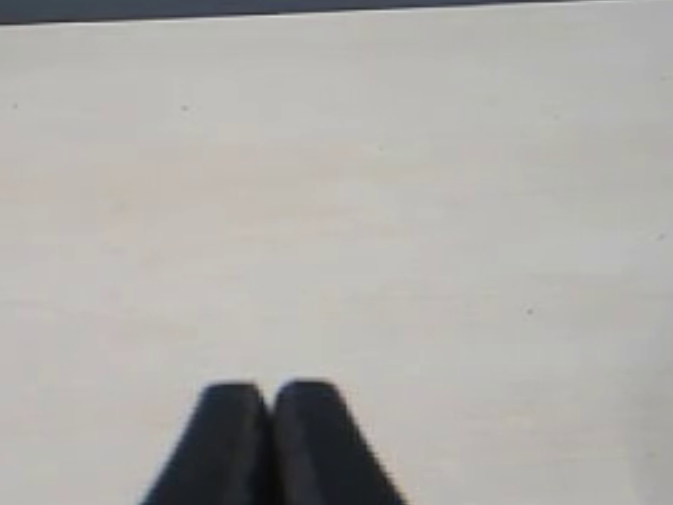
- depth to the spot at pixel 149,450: 0.41 m
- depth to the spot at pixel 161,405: 0.43 m
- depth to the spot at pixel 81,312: 0.47 m
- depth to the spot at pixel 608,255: 0.51 m
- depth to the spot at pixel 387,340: 0.46 m
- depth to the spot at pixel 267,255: 0.50 m
